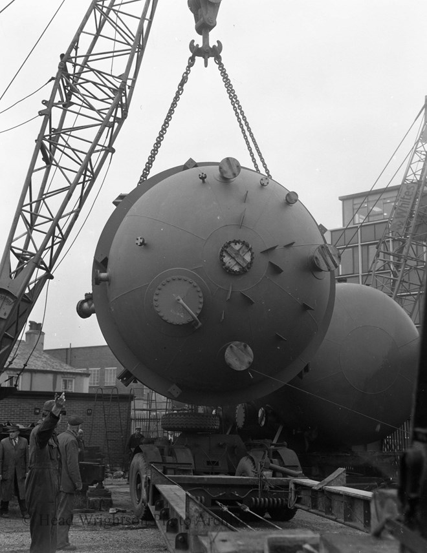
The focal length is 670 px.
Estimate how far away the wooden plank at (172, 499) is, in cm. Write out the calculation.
Edges: (156, 484), (184, 519)
Real size ≈ 39.5 cm
Size in pixels = √((184 − 156)² + (519 − 484)²) = 45 px
Distance from the camera = focal length × real size ÷ size in pixels = 670 × 39.5 ÷ 45 = 588.1 cm
